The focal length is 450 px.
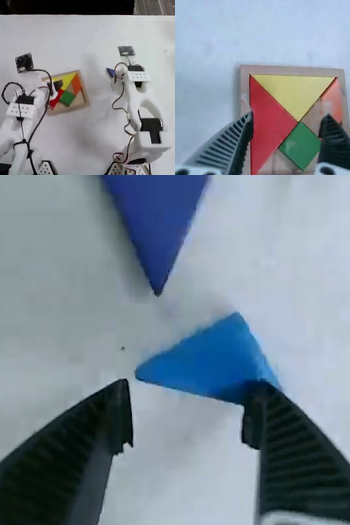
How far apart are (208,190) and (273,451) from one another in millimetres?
71

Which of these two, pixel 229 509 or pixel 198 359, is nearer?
pixel 198 359

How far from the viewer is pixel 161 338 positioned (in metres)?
0.136

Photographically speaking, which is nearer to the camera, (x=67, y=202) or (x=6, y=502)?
(x=6, y=502)

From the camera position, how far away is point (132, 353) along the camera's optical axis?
137mm

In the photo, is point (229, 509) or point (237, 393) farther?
point (229, 509)

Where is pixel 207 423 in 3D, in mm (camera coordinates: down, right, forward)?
(23, 10, 144)

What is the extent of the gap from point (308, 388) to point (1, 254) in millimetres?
100

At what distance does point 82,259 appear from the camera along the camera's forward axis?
5.05 inches

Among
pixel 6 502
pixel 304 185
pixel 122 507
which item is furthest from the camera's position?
pixel 122 507

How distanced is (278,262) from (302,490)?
6.6cm

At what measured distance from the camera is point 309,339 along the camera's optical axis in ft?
0.447

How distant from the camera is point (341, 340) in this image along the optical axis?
13.6 cm

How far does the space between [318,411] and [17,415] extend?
0.095m

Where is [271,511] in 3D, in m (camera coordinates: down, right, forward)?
(0.030, 0.018, 0.084)

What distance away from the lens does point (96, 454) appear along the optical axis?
0.105 meters

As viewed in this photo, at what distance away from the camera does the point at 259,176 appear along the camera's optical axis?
0.123 meters

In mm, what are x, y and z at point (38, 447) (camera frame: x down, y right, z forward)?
(22, -30, 100)

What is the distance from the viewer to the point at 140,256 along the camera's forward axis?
12.3 centimetres

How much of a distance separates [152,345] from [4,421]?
5.4cm

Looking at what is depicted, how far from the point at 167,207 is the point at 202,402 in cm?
6.0

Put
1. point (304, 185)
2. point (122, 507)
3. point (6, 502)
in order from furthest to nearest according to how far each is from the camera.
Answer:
1. point (122, 507)
2. point (304, 185)
3. point (6, 502)

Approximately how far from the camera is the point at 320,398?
142 millimetres
